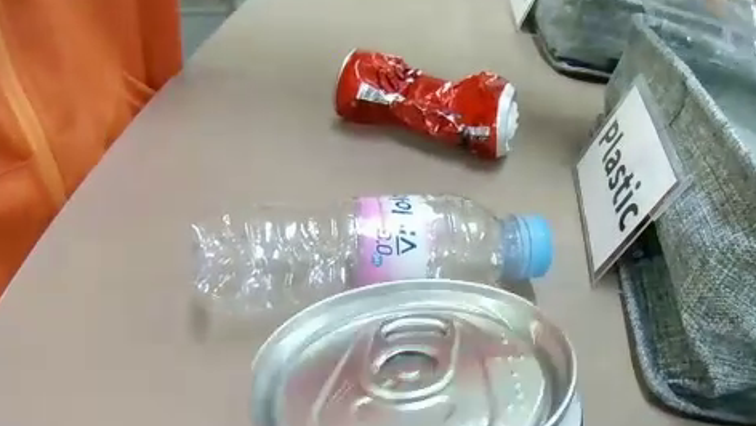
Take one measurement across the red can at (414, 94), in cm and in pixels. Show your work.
Physical span ≈ 12.8 cm
Edges: (339, 74), (517, 123)
Span in the image = √((517 - 339)² + (123 - 74)²) = 185 px
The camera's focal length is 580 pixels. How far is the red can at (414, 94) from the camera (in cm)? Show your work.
Distance = focal length × physical span / span in the image = 580 × 12.8 / 185 = 40.1 cm
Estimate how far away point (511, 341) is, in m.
0.114
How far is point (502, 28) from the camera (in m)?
0.591
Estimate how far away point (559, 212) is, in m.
0.359
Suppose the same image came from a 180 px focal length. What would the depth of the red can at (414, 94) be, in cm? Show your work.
Distance = focal length × physical span / span in the image = 180 × 12.8 / 185 = 12.5 cm
